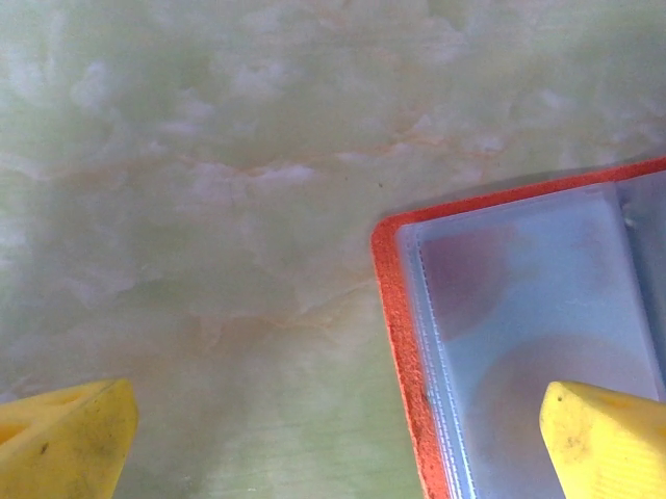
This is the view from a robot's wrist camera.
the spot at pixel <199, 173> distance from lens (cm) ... 12.0
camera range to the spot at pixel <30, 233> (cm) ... 11.9
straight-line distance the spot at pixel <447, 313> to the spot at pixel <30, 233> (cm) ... 12.2
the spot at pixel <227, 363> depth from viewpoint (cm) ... 11.7
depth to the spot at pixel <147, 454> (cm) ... 11.5
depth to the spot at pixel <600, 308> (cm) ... 10.9
